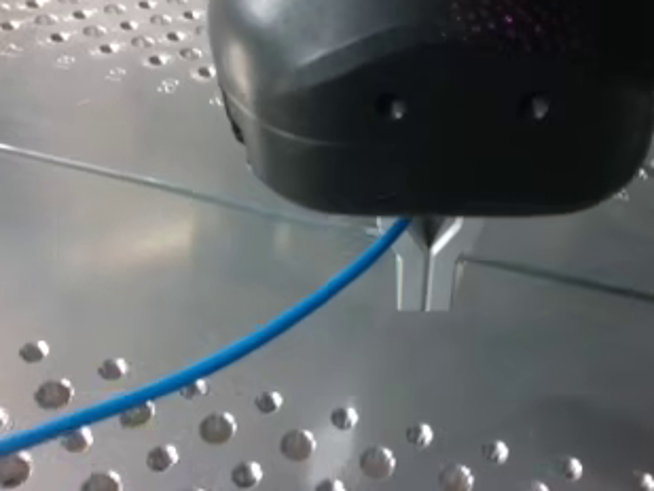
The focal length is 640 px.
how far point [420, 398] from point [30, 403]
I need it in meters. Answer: 0.096 meters
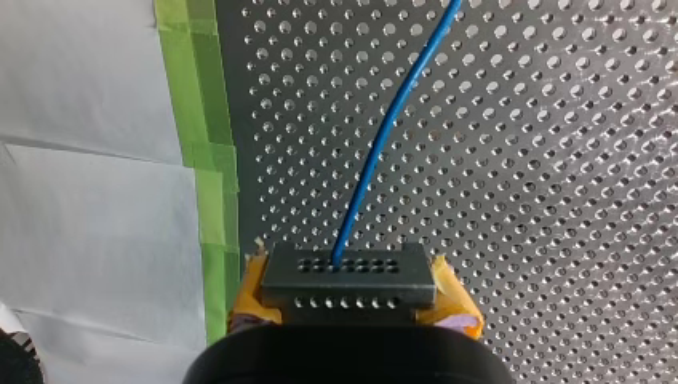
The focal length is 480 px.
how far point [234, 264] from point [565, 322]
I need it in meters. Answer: 0.323 meters
